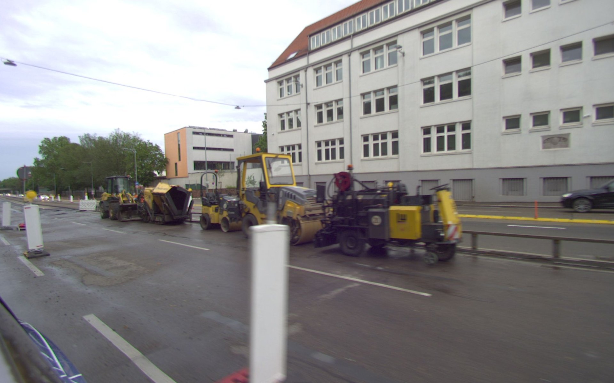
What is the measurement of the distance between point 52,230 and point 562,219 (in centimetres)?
2010

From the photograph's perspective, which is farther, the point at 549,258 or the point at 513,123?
the point at 513,123

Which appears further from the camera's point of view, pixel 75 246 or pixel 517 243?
pixel 75 246

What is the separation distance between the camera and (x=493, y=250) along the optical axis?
709cm

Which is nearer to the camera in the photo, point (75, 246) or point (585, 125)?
point (75, 246)

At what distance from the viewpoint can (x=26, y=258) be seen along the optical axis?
7631mm

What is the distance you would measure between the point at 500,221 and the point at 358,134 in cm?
1945

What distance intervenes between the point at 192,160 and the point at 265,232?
201 feet

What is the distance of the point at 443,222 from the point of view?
6382 mm

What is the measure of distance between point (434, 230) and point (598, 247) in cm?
422

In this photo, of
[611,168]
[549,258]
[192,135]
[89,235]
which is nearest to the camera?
[549,258]

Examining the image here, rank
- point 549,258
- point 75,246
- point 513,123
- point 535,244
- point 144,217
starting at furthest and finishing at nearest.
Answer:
point 513,123 > point 144,217 > point 75,246 > point 535,244 > point 549,258

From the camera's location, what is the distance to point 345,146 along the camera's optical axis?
3068 cm

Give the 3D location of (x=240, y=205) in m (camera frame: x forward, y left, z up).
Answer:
(10.48, 2.03, -0.47)

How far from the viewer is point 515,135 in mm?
21239

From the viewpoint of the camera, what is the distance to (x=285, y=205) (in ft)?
30.2

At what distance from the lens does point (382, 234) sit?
6698 millimetres

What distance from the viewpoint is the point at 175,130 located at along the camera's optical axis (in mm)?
69744

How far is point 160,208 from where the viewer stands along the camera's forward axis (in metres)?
15.9

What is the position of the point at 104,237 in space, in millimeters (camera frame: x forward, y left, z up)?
(11326, 7013, -1619)

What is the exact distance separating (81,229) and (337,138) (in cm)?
2297

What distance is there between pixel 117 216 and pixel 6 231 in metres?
5.06

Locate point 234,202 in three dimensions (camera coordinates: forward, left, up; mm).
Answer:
(10845, 2314, -405)
